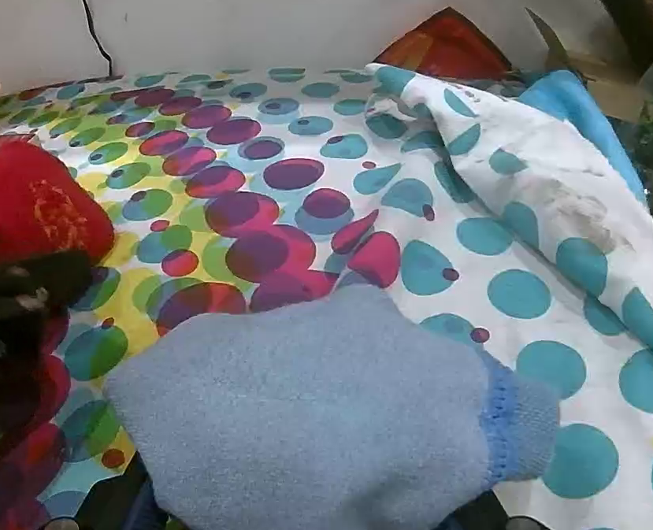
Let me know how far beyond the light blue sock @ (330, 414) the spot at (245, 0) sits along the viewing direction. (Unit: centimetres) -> 33
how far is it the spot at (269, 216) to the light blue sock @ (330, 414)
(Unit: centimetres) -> 22
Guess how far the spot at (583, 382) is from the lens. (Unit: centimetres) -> 20
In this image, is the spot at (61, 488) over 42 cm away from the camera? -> no
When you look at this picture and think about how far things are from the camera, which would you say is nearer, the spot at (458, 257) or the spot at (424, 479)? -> spot at (424, 479)
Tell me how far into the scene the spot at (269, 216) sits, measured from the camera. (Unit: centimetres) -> 29
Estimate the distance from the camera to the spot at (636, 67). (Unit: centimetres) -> 34
